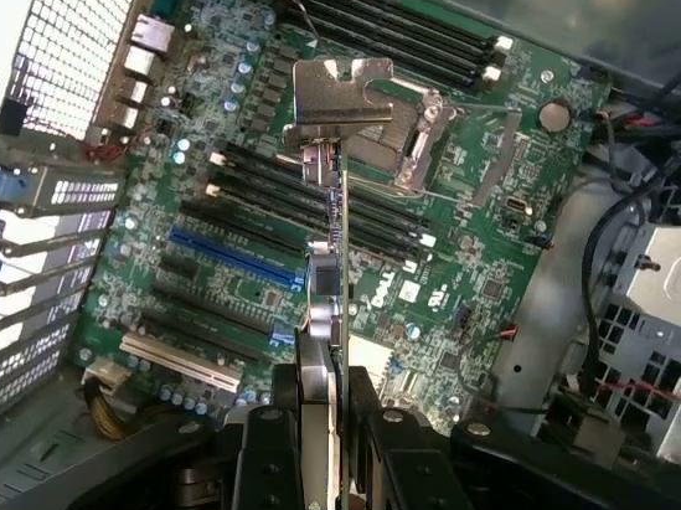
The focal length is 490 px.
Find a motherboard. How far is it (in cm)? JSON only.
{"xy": [194, 307], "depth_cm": 33.4}
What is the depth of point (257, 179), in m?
0.331
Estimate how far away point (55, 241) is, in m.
0.267
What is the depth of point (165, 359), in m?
0.334
